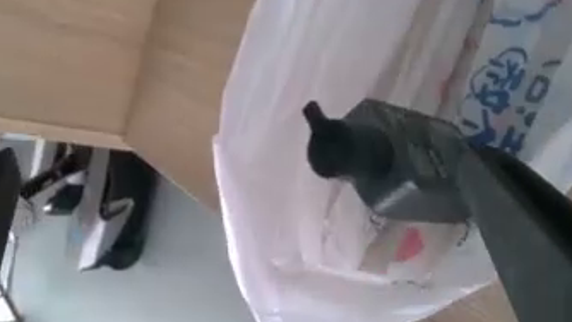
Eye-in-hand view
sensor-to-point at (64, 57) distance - 0.64 m.
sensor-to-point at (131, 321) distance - 2.20 m.
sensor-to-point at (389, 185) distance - 0.32 m.
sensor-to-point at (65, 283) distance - 2.66 m.
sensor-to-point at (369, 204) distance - 0.33 m.
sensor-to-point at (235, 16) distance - 0.59 m.
